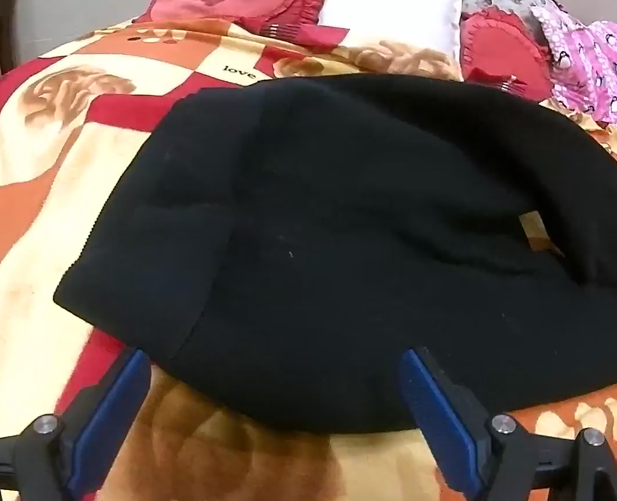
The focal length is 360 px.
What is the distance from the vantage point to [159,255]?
0.478 ft

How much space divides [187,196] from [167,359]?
82 mm

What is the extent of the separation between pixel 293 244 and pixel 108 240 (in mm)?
94

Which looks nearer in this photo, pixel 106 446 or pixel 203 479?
pixel 106 446

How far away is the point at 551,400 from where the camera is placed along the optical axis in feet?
0.544

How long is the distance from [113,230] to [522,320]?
234mm

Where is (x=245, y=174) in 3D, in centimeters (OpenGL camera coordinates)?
(-3.5, 4.3, -19.7)

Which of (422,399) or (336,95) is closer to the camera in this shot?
(422,399)

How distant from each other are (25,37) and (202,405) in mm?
1791

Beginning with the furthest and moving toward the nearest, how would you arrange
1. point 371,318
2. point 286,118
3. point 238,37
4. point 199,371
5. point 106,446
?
1. point 238,37
2. point 286,118
3. point 371,318
4. point 199,371
5. point 106,446

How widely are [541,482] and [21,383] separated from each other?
20.4 centimetres

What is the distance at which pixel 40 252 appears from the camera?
0.172 m

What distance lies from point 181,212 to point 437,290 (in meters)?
0.145

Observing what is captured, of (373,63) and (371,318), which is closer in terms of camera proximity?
(371,318)

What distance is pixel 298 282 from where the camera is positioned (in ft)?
0.572

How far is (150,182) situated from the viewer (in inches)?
6.34

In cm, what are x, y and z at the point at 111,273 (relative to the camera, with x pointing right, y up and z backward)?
(-8.1, -0.9, -13.1)

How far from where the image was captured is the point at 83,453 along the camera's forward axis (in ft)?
0.191

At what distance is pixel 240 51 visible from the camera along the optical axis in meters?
0.579

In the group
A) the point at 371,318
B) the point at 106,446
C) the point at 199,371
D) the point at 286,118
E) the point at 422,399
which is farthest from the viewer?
the point at 286,118

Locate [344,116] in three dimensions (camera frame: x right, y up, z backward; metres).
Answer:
(0.024, 0.086, -0.218)

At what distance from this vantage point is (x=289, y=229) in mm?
194

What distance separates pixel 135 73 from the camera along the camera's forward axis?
41.0cm
